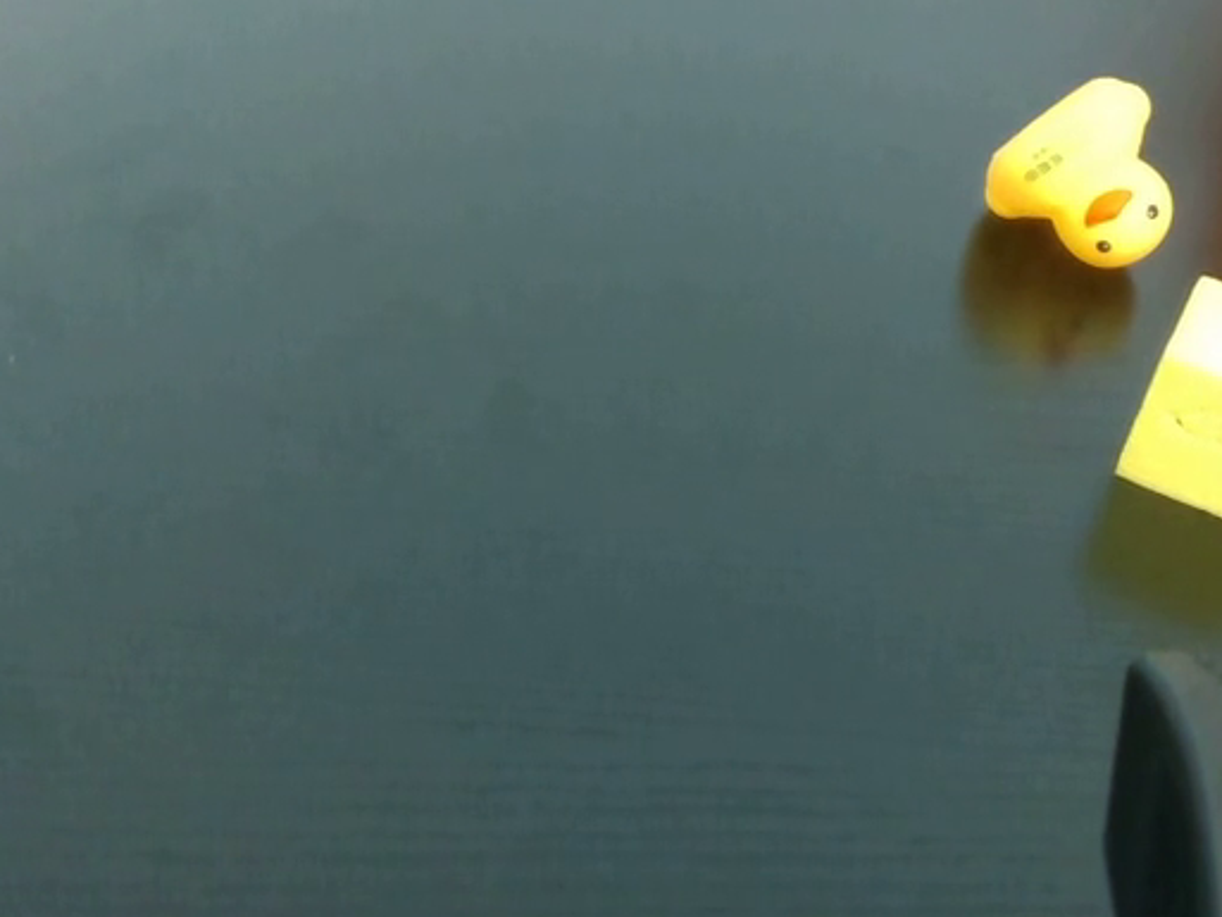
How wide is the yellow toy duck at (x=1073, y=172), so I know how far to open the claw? 4.3 centimetres
